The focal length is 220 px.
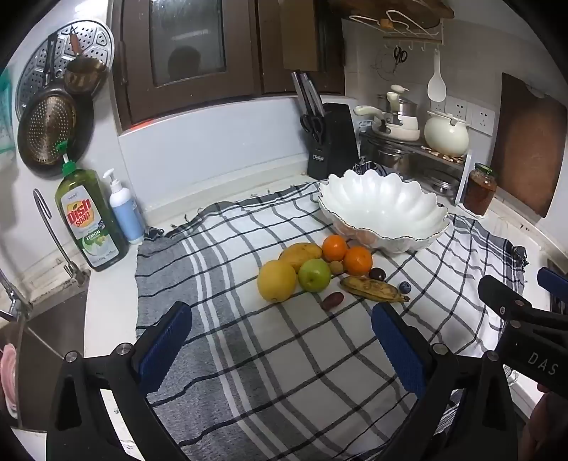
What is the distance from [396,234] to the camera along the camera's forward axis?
410 millimetres

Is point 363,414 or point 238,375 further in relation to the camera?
point 238,375

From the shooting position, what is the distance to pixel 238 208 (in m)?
0.515

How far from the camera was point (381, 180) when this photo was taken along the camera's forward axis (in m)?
0.504

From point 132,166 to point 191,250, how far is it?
0.863ft

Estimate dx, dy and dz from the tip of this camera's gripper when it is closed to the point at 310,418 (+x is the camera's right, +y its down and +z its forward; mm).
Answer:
(32, 158, 48)

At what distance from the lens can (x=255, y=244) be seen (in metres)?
0.416

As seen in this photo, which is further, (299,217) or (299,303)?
(299,217)

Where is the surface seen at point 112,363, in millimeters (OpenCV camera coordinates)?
(-62, 45, 52)

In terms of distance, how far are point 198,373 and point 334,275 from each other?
251 millimetres

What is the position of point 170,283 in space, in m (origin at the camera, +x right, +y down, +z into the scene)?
(-0.193, 0.075, 0.343)

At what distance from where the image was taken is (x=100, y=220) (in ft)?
1.089

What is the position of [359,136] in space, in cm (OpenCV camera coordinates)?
(27.1, -36.4, 66.6)

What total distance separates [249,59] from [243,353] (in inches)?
25.43

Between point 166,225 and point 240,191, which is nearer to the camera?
point 166,225

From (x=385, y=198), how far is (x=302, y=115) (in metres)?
0.348

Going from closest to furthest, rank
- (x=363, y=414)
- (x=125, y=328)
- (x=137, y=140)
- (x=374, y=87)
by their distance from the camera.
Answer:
(x=363, y=414)
(x=125, y=328)
(x=137, y=140)
(x=374, y=87)

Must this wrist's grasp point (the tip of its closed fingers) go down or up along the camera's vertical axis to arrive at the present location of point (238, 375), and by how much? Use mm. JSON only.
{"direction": "down", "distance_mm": 127}

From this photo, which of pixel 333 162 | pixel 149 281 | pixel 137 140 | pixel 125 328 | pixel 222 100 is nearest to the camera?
pixel 125 328

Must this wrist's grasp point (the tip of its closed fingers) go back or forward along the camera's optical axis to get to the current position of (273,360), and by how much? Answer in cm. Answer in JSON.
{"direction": "forward", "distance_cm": 10.9}

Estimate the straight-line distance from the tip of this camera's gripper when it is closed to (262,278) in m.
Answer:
0.163

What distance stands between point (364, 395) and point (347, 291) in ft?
0.529

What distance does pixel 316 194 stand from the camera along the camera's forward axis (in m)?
0.549

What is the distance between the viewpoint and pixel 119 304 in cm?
30.6

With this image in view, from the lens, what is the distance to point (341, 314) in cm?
28.5

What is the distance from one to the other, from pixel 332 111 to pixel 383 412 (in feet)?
2.085

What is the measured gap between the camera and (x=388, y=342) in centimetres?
8.5
